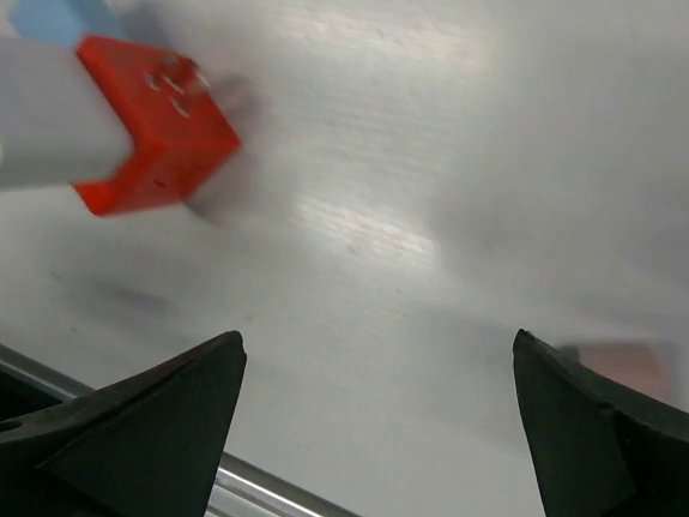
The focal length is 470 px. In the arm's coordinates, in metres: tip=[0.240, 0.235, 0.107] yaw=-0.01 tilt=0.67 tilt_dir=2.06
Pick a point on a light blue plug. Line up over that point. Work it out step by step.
Light blue plug: pixel (60, 23)
Where the gripper would land: (453, 269)
Gap right in the picture ≈ -0.177 m
Gap up in the picture ≈ 0.114 m
Picture right, in the arm's axes = (cos(yaw), sin(yaw)) = (cos(-0.01), sin(-0.01)) = (1.000, -0.010)
Picture up, in the arm's axes = (-sin(yaw), cos(yaw)) = (0.010, 1.000)
Move = gap right × picture right + gap up × picture up = -0.177 × (1.000, -0.010) + 0.114 × (0.010, 1.000) = (-0.176, 0.116) m
Goal = tip + move = (0.240, 0.235) + (-0.176, 0.116) = (0.064, 0.351) m
Length of the move = √((-0.176)² + 0.116²) = 0.211 m
Lined up before moving (within 0.02 m)? 0.211 ≥ 0.02, so no
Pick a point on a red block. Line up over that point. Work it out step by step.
Red block: pixel (185, 138)
Where the gripper would land: (453, 269)
Gap right in the picture ≈ -0.121 m
Gap up in the picture ≈ 0.063 m
Picture right, in the arm's axes = (cos(yaw), sin(yaw)) = (cos(-0.01), sin(-0.01)) = (1.000, -0.010)
Picture up, in the arm's axes = (-sin(yaw), cos(yaw)) = (0.010, 1.000)
Move = gap right × picture right + gap up × picture up = -0.121 × (1.000, -0.010) + 0.063 × (0.010, 1.000) = (-0.120, 0.064) m
Goal = tip + move = (0.240, 0.235) + (-0.120, 0.064) = (0.120, 0.299) m
Length of the move = √((-0.120)² + 0.064²) = 0.136 m
Lined up before moving (within 0.02 m)? 0.136 ≥ 0.02, so no
